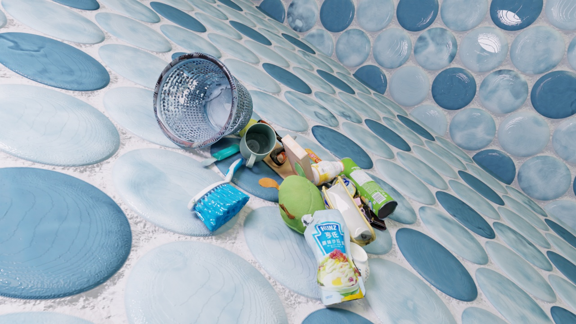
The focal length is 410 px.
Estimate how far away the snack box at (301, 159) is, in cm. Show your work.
Endpoints: (289, 134), (307, 179)
Actual size ≈ 12.7 cm
Size in the image = √((307 - 289)² + (179 - 134)²) = 48 px
Distance from the camera = focal length × actual size / size in the image = 410 × 12.7 / 48 = 108.5 cm
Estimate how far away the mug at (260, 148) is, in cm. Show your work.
Endpoints: (251, 124), (251, 168)
Actual size ≈ 11.3 cm
Size in the image = 168 - 124 = 44 px
Distance from the camera = focal length × actual size / size in the image = 410 × 11.3 / 44 = 105.3 cm
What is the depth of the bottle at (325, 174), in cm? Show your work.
Endpoints: (313, 175), (343, 165)
Actual size ≈ 9.0 cm
Size in the image = √((343 - 313)² + (175 - 165)²) = 32 px
Distance from the camera = focal length × actual size / size in the image = 410 × 9.0 / 32 = 115.3 cm
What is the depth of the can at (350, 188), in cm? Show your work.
Endpoints: (323, 200), (355, 185)
Actual size ≈ 10.0 cm
Size in the image = √((355 - 323)² + (200 - 185)²) = 35 px
Distance from the camera = focal length × actual size / size in the image = 410 × 10.0 / 35 = 117.1 cm
